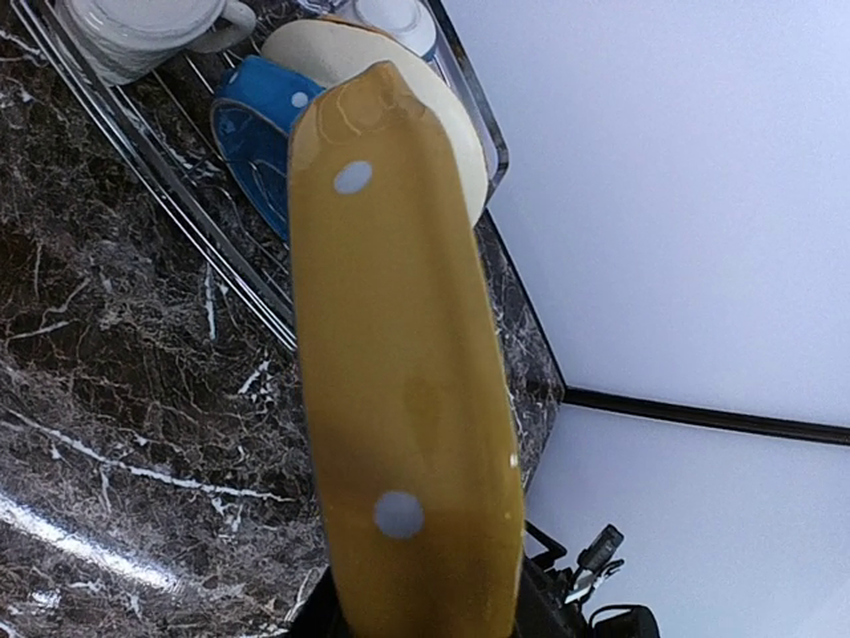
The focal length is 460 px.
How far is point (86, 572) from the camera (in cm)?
25.5
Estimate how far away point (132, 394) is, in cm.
29.3
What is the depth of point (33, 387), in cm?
23.3
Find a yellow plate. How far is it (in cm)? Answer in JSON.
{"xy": [412, 425], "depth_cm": 6.2}
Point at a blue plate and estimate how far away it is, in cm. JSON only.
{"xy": [260, 99], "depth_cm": 20.0}
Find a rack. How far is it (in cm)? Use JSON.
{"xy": [154, 120], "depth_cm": 28.3}
